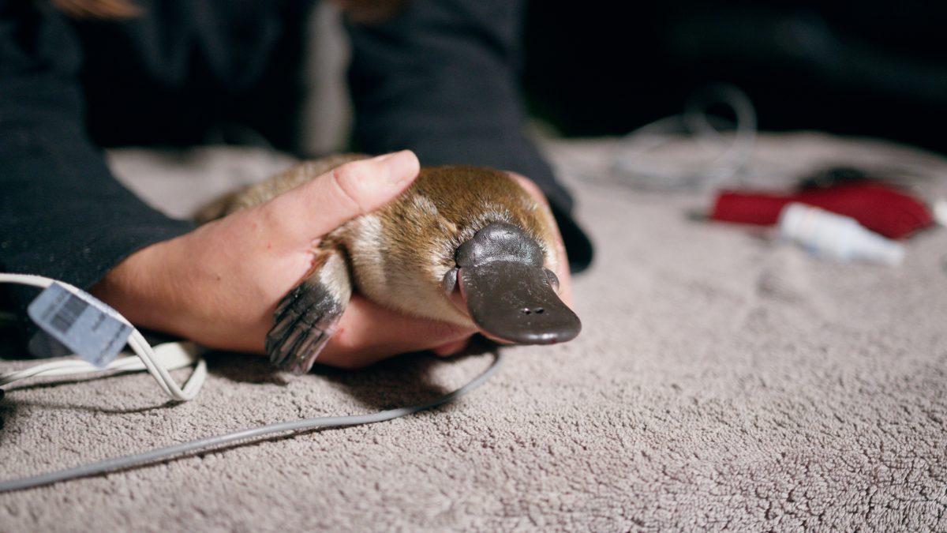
[request] In this picture, how far from the camera is the white plastic tube in cm? No need to be exact. Tell me briefly.
[reply] Estimated at 51 cm.
[request] In this picture, how far from the camera is the white tag in cm? No need to be exact. Tell me briefly.
[reply] Estimated at 28 cm.
[request] In this picture, how far from the camera is the spot at (344,458) in cm? No need to be exact. Tell me briefly.
[reply] Estimated at 29 cm.
[request] In this picture, how far from the camera is the spot at (152,262) in cm? No need to be exact. Tell me briefly.
[reply] Estimated at 34 cm.
[request] In this picture, how far from the camera is the spot at (378,215) in cm? No need to be exact. Tell me briefly.
[reply] Estimated at 33 cm.
[request] In this picture, how far from the camera is the spot at (419,8) in cm? No need to be exact. Tell me briefly.
[reply] Estimated at 55 cm.
